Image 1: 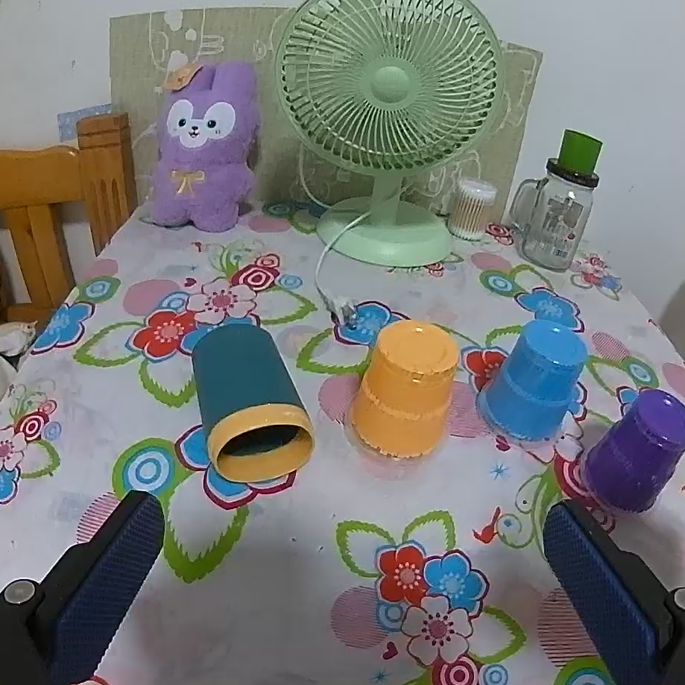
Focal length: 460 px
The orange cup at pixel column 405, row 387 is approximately 6 cm in width.
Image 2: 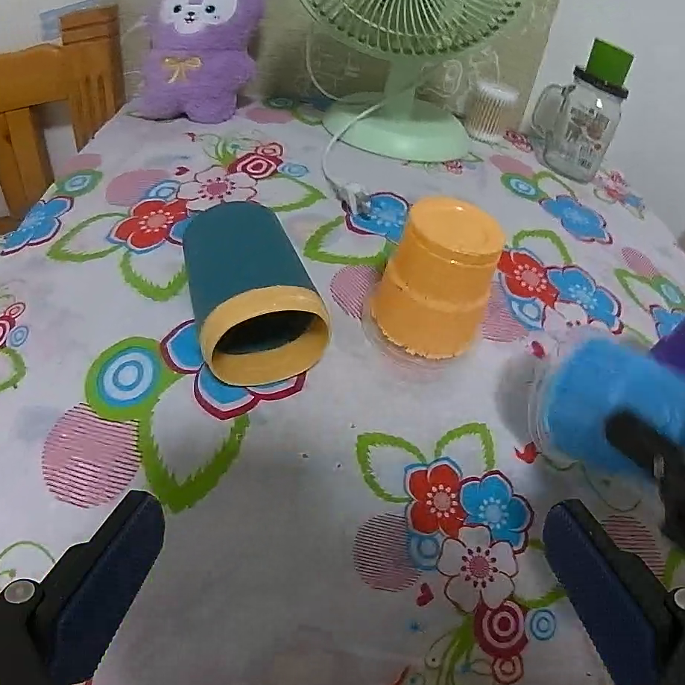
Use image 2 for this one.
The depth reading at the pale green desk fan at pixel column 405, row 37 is 33 cm.
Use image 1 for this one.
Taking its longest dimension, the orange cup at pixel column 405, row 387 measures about 9 cm.
